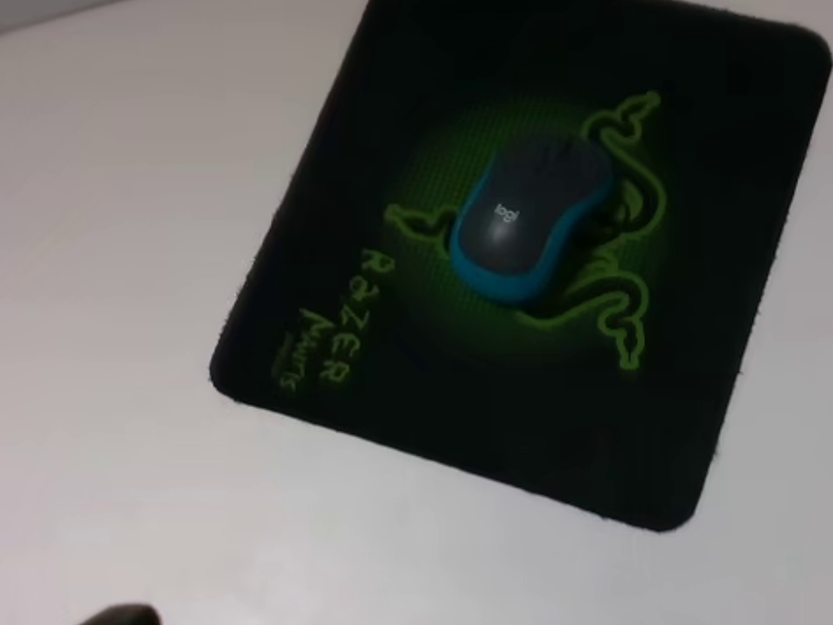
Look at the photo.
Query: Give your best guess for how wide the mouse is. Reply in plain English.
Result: The mouse is approximately 2.1 inches in width.
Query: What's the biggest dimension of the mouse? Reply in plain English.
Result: The longest measurement of the mouse is around 3.6 inches.
